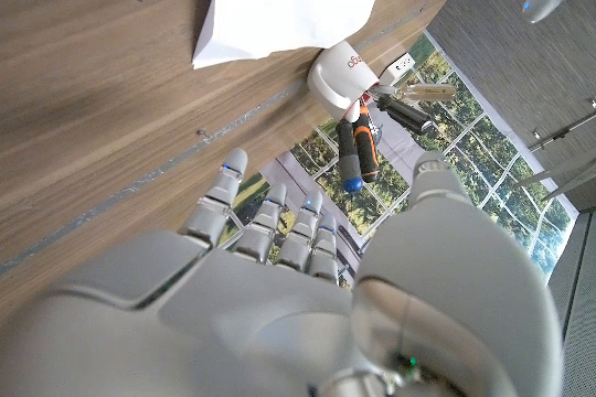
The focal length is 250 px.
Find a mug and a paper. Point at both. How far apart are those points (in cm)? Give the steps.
Mug: pixel (340, 77), depth ≈ 37.2 cm
Paper: pixel (252, 28), depth ≈ 22.6 cm
Gap in the image plane ≈ 9.7 cm
Depth gap = 37.2 − 22.6 = 14.6 cm
Total distance = √(gap in the image plane² + depth gap²) = √(9.7² + 14.6²) = 17.5 cm
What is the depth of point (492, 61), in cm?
162.4
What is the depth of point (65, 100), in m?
0.163
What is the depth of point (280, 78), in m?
0.352
